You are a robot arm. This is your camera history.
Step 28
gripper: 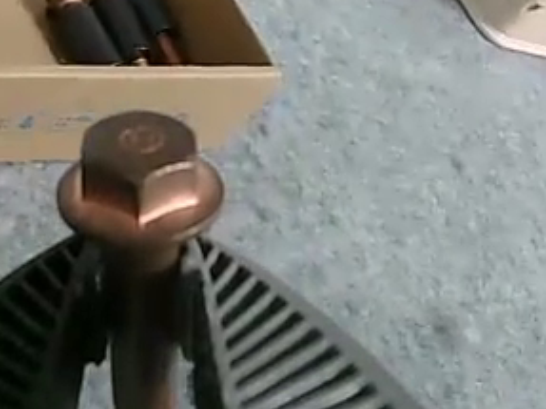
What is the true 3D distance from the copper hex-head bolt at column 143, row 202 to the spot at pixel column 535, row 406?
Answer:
32.5 centimetres.
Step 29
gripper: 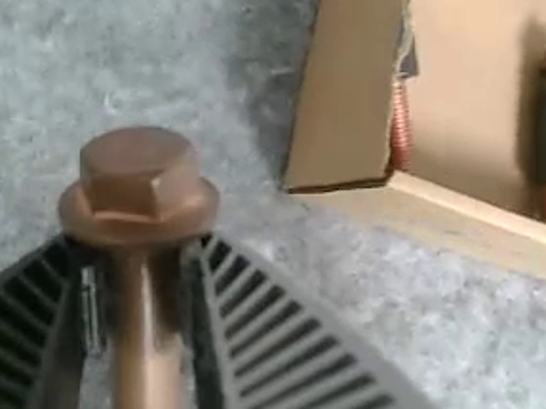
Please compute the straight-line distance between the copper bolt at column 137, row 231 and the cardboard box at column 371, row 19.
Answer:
15.4 centimetres.
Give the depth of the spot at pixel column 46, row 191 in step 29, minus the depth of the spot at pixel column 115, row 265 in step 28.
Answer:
11.8 centimetres.
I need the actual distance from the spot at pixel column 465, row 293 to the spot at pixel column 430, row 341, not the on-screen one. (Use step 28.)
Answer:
4.4 centimetres.
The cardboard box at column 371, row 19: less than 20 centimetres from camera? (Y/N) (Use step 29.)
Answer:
N.
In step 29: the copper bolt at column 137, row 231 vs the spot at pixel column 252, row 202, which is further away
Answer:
The spot at pixel column 252, row 202.
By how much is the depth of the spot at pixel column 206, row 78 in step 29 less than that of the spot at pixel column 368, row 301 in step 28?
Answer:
11.5 centimetres.
